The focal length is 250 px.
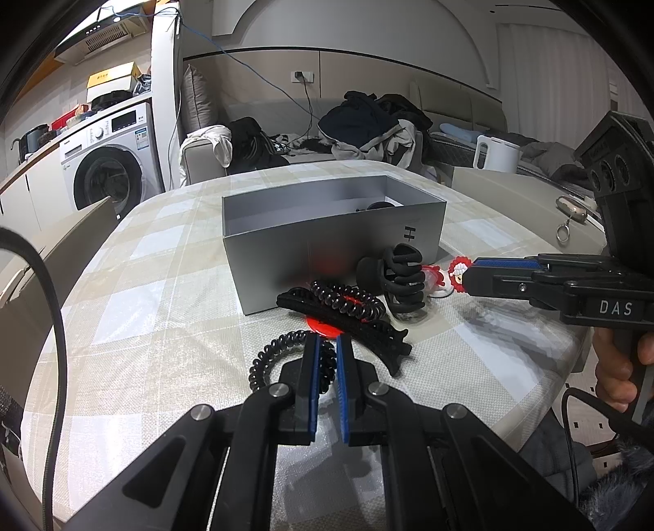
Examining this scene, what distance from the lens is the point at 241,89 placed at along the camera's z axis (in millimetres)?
1315

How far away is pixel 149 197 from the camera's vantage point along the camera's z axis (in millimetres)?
1031

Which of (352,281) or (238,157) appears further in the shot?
(238,157)

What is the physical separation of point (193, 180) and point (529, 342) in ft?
4.009

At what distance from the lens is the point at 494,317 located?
170 mm

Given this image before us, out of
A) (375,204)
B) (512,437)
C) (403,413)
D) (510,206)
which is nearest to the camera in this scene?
(403,413)

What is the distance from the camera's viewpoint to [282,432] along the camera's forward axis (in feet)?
0.213

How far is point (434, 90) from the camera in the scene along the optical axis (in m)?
1.720

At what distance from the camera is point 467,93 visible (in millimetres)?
1843

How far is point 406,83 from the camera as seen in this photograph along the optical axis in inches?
66.51

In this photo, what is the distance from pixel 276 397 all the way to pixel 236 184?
0.515 m

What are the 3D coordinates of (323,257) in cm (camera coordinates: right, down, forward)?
(-0.2, -1.4, 17.4)

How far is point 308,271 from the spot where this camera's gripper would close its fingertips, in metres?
0.062

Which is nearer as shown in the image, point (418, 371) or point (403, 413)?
point (403, 413)

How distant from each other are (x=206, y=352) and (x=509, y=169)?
1099 mm

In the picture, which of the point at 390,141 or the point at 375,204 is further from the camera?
the point at 390,141

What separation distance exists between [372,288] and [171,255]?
0.231 metres

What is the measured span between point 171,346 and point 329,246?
136mm

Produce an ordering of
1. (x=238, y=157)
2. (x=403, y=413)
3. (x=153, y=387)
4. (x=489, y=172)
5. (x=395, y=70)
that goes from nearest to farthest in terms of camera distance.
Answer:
(x=403, y=413)
(x=153, y=387)
(x=489, y=172)
(x=238, y=157)
(x=395, y=70)

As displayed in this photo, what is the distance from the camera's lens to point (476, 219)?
33.9 cm

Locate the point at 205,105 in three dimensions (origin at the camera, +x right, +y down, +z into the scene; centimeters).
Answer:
(-66.7, -95.9, 102.3)

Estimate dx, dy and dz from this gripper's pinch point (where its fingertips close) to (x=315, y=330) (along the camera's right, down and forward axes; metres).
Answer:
(-0.007, -0.001, 0.029)

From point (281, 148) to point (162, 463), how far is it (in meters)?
1.448

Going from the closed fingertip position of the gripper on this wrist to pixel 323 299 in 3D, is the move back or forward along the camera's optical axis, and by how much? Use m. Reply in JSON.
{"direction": "forward", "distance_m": 0.025}

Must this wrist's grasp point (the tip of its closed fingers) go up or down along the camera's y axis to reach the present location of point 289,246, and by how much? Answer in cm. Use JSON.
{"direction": "up", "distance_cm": 5.5}

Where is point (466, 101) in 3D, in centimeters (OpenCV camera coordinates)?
(149.6, -189.2, 187.6)

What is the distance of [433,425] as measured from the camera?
0.064 m
